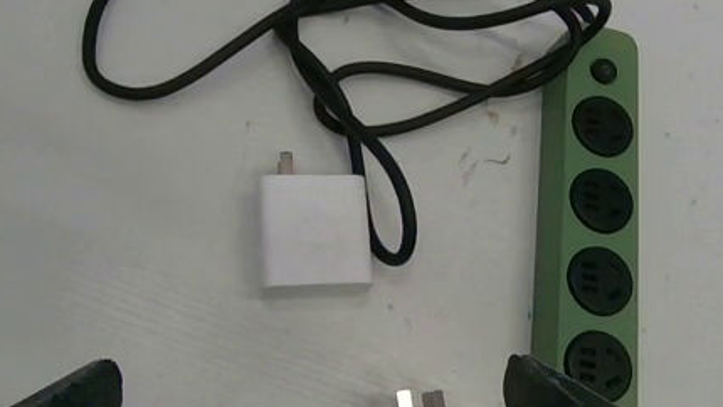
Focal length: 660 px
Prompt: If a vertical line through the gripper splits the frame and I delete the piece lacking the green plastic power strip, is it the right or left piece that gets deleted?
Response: Left

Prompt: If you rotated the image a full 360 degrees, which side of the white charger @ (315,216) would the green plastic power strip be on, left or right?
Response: Right

